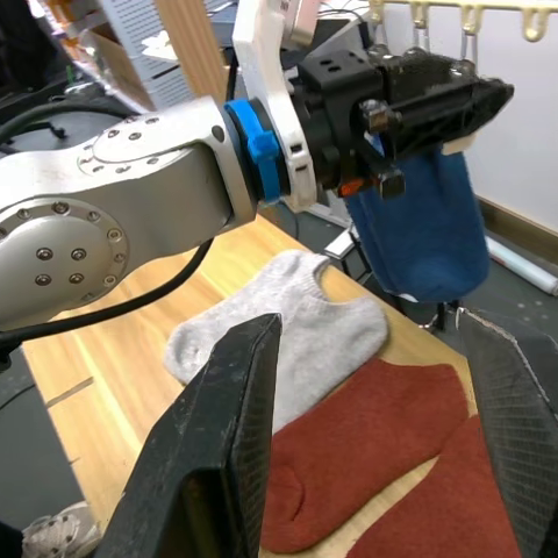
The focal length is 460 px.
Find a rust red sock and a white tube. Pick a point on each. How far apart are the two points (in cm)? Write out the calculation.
Rust red sock: pixel (394, 415), depth ≈ 35.7 cm
White tube: pixel (523, 267), depth ≈ 115.1 cm
Gap in the image plane ≈ 45.9 cm
Depth gap = 115.1 - 35.7 = 79.4 cm
Straight-line distance = √(gap in the image plane² + depth gap²) = √(45.9² + 79.4²) = 91.7 cm
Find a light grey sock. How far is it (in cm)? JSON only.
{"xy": [329, 337], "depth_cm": 41.4}
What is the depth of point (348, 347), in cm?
40.4
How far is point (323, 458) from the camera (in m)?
0.339
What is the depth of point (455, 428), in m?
0.342
